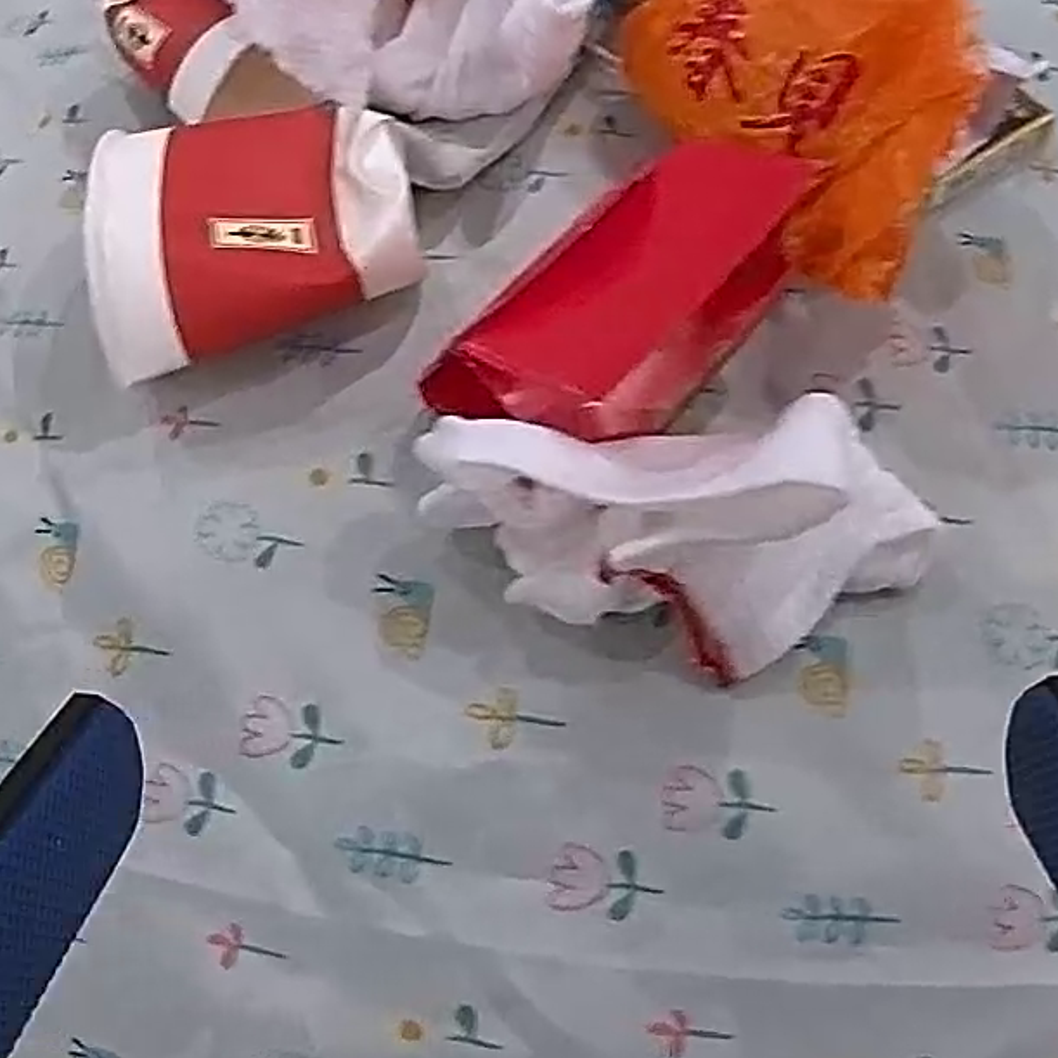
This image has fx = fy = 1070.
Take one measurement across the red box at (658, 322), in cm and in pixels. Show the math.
True size ≈ 4.9 cm
Endpoints: (569, 231), (709, 374)
Size in the image = √((709 - 569)² + (374 - 231)²) = 200 px
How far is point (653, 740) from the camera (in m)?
0.22
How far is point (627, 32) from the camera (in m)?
0.31
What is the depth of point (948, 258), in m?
0.29
